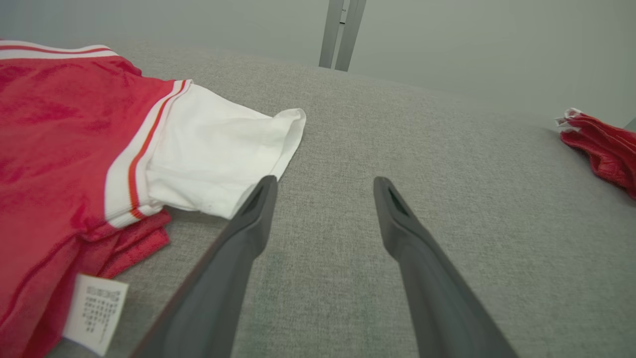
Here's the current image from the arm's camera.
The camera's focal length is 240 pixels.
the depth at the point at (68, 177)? 11.7 cm
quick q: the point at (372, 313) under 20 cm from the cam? yes
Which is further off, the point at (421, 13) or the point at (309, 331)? the point at (421, 13)
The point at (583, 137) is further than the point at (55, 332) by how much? 19.8 cm
